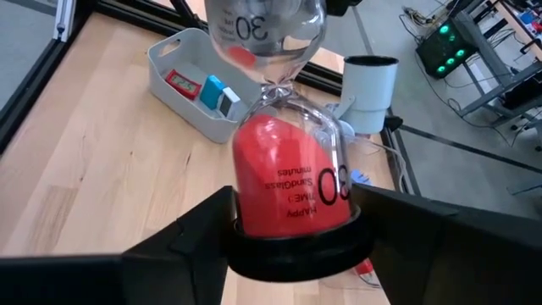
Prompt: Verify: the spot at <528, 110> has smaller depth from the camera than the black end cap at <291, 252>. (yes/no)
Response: no

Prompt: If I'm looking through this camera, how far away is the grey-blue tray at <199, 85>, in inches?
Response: Estimated at 21.3in.

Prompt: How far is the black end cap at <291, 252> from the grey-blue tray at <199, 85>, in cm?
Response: Best guess: 51.3cm.

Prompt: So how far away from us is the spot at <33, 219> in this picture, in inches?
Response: 13.3in or so.

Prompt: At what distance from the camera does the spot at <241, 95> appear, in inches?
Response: 22.6in, roughly.

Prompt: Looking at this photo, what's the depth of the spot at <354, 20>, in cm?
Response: 323.2cm, roughly.

